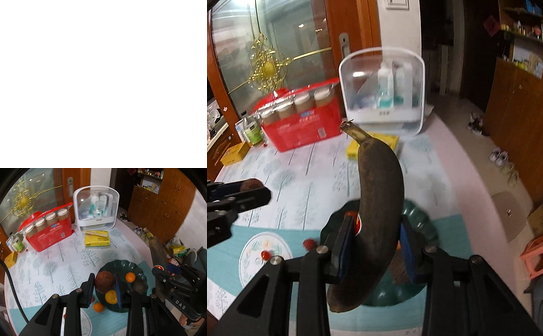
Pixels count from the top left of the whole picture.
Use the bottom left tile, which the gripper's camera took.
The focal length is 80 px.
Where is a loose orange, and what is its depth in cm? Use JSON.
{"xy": [98, 307], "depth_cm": 24.2}
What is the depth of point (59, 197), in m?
0.388
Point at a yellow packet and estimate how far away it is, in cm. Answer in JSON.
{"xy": [97, 240], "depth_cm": 39.8}
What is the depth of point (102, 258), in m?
0.401
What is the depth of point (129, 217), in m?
1.966
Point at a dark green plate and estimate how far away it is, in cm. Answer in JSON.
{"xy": [137, 267], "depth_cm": 35.6}
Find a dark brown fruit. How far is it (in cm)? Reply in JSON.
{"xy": [138, 286], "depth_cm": 27.3}
